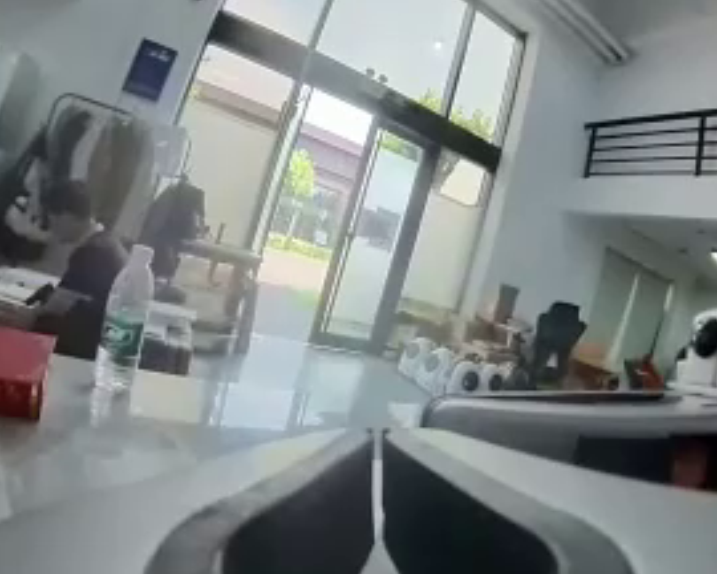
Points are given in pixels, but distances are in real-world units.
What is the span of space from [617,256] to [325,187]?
176.12 inches

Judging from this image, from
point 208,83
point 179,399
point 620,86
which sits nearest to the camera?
point 179,399

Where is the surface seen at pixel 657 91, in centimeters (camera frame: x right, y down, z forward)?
(368.4, -230.1, 381.5)

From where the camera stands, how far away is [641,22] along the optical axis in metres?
3.966

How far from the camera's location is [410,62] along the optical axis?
12.504 feet

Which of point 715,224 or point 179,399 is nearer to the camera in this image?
point 179,399

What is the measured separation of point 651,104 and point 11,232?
6.375m

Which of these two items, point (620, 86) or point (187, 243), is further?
point (620, 86)

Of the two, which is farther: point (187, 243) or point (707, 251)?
point (707, 251)

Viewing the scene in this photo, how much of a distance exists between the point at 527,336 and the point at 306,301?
2.271 m

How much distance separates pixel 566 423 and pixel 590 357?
5.272 metres

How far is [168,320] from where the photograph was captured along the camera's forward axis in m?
2.258

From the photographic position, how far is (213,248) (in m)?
3.059

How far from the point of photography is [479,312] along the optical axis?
430.6 centimetres

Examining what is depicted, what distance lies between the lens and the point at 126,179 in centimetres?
242.8

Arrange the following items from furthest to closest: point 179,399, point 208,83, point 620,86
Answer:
point 620,86 → point 208,83 → point 179,399

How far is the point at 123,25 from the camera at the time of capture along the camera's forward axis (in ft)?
8.004

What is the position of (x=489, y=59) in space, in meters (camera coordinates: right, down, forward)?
(1.608, -2.741, 4.226)

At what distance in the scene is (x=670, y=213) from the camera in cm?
362.0

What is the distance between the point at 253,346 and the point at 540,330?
2712mm

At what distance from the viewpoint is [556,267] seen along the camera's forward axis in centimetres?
472.9

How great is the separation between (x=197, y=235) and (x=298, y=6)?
238.1 centimetres

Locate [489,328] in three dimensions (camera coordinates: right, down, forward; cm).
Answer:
(136.4, 44.8, 406.9)
